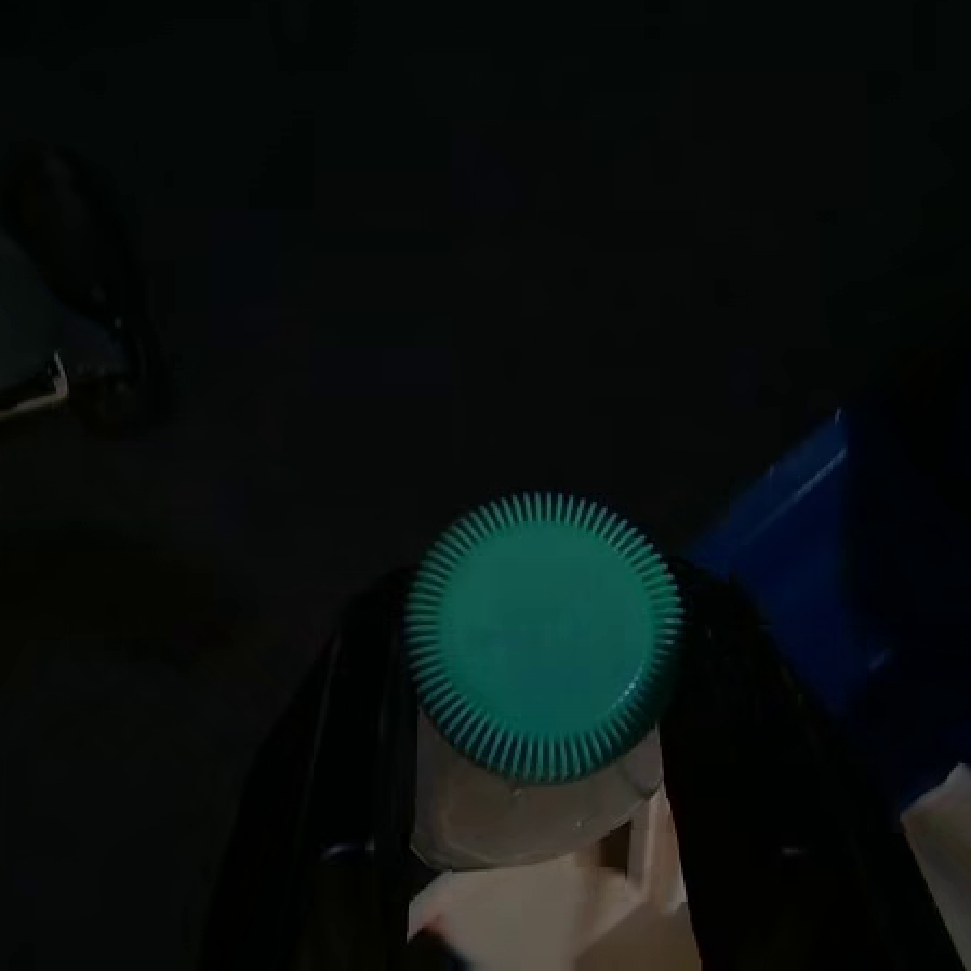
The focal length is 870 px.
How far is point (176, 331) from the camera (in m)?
0.570
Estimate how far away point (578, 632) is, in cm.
8.5
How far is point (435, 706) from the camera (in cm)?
8.4
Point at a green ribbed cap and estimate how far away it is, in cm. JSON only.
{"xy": [546, 608], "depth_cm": 8.6}
